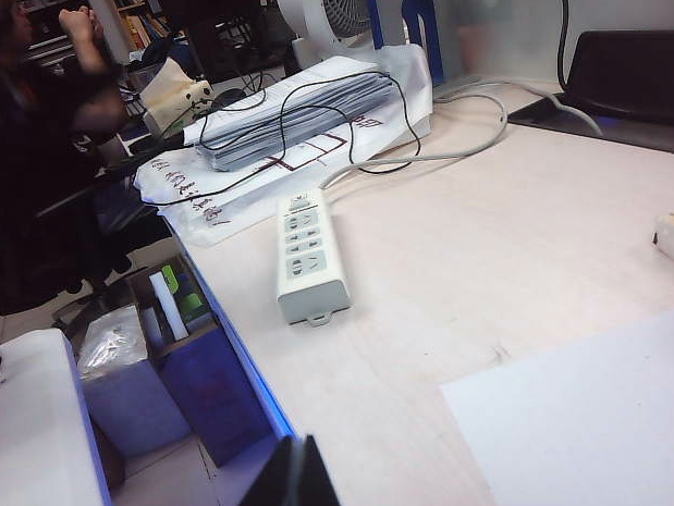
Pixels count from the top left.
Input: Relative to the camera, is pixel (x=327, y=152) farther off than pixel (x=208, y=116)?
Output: no
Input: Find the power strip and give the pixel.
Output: (x=307, y=256)
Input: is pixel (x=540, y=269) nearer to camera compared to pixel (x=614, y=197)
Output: yes
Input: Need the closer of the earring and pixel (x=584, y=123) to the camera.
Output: not found
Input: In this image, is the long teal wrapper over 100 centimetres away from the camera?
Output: not visible
